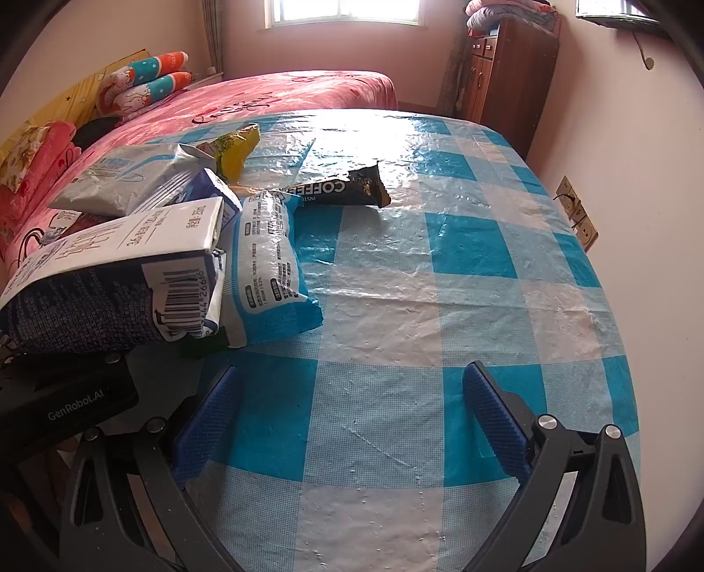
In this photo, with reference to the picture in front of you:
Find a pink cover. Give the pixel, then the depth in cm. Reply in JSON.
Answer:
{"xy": [286, 93], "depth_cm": 74.7}

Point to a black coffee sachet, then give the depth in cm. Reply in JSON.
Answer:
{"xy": [343, 192], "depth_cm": 17.4}

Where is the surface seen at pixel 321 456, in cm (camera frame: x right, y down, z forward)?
(-1.3, 6.7, 9.5)

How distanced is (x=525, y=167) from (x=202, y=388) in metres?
0.35

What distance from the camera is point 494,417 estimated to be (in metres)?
0.08

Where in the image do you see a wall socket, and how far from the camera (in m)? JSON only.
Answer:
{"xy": [577, 216], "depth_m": 0.655}

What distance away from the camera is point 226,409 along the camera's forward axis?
3.58 inches

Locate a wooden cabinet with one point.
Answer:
(506, 66)

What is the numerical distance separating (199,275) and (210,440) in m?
0.06

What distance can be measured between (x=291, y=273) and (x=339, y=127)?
247 millimetres

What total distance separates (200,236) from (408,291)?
10.5cm

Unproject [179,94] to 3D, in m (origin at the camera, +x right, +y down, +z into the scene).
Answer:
(-1.321, -1.488, 1.307)

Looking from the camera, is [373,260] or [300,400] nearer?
[300,400]

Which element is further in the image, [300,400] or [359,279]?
[359,279]

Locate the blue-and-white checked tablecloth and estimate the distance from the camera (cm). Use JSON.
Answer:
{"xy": [440, 286], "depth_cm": 14.4}

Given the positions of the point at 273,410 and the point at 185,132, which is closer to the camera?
the point at 273,410

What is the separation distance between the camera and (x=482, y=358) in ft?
0.39

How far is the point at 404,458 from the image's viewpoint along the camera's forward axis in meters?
0.09

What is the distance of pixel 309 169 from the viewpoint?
21.8 centimetres

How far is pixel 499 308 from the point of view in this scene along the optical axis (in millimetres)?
135

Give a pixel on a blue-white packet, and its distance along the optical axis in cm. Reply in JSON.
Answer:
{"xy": [273, 264], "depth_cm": 11.7}

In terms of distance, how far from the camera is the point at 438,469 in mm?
90

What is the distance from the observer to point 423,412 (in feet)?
0.35
